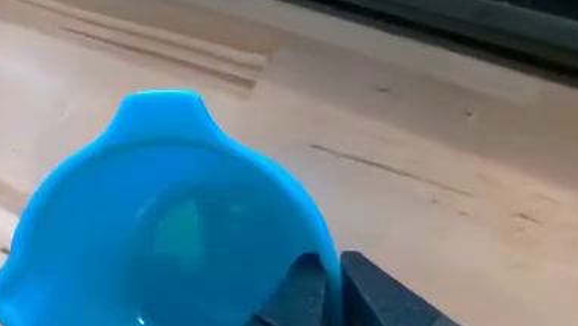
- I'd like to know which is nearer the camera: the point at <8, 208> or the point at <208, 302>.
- The point at <208, 302>.
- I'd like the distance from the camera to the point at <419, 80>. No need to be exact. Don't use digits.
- Fourteen centimetres.
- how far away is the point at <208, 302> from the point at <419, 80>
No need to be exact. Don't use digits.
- Eight centimetres.
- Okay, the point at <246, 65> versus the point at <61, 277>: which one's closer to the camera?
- The point at <61, 277>.
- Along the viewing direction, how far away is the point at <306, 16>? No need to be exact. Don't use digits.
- Fifteen centimetres.
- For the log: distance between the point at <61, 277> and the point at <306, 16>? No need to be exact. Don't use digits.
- Ten centimetres.
